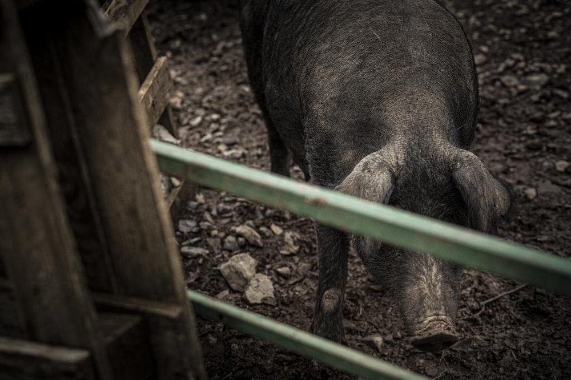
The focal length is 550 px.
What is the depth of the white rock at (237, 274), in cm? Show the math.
Opposite edges: (226, 282), (256, 260)
Actual size: about 23.6 cm
Size in pixels = sqrt((256 - 226)^2 + (282 - 260)^2) = 37 px
Distance from the camera = focal length * actual size / size in pixels = 550 * 23.6 / 37 = 350.8 cm
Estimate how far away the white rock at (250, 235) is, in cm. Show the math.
Opposite edges: (236, 226), (262, 246)
Actual size: about 22.7 cm
Size in pixels = sqrt((262 - 236)^2 + (246 - 226)^2) = 33 px
Distance from the camera = focal length * actual size / size in pixels = 550 * 22.7 / 33 = 378.3 cm
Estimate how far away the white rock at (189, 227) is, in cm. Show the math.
Opposite edges: (178, 227), (198, 227)
Actual size: about 14.6 cm
Size in pixels = 198 - 178 = 20 px
Distance from the camera = focal length * actual size / size in pixels = 550 * 14.6 / 20 = 401.5 cm
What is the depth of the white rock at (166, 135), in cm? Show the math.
Opposite edges: (153, 129), (180, 142)
Actual size: about 21.8 cm
Size in pixels = sqrt((180 - 153)^2 + (142 - 129)^2) = 30 px
Distance from the camera = focal length * actual size / size in pixels = 550 * 21.8 / 30 = 399.7 cm
